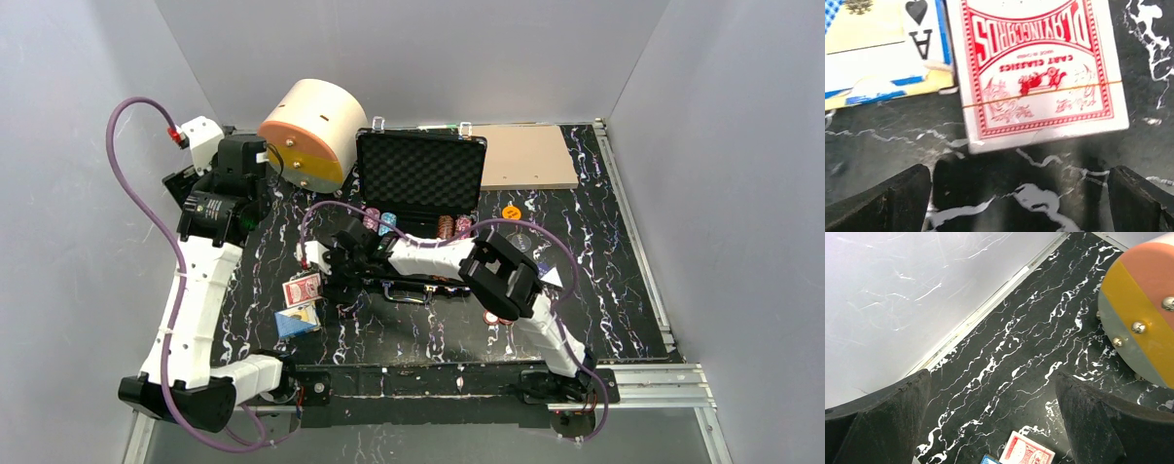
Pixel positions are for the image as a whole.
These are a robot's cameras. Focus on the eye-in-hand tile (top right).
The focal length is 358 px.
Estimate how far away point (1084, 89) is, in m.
0.144
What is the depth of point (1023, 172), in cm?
16.2
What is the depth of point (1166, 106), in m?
0.164
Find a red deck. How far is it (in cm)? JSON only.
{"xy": [1036, 36], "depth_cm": 14.4}
